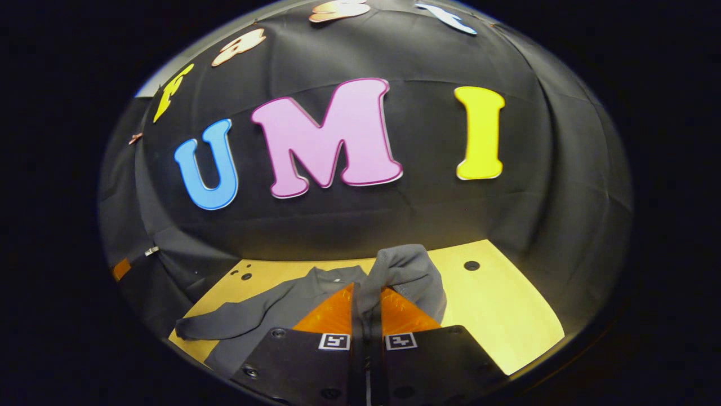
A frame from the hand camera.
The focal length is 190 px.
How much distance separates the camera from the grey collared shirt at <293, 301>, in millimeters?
439mm
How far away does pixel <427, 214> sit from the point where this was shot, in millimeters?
498mm
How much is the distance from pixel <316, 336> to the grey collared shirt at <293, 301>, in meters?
0.485m
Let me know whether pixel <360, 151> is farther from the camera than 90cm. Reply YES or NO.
NO
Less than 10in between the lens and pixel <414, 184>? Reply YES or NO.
NO
